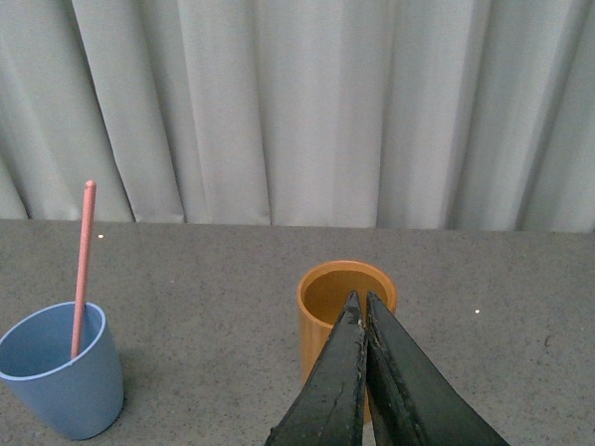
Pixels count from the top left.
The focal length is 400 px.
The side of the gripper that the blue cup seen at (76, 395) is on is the left.
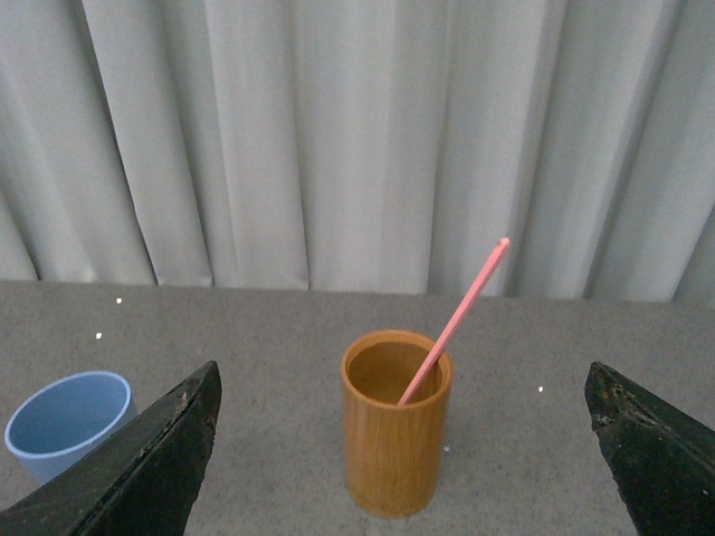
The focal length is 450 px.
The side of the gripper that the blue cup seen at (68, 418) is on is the left.
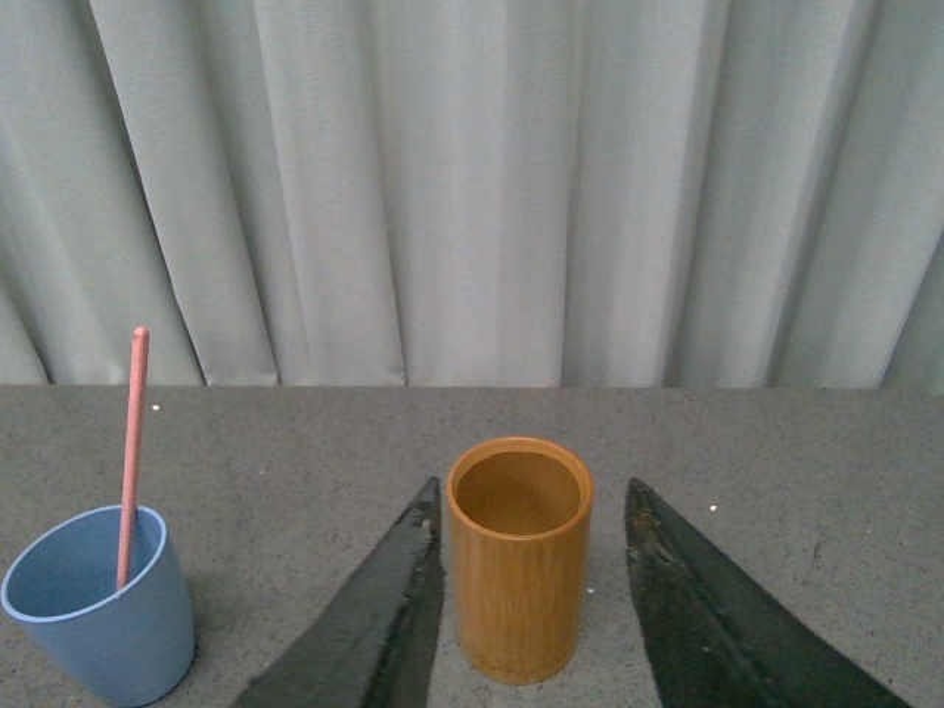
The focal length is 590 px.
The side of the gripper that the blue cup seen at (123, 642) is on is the left.
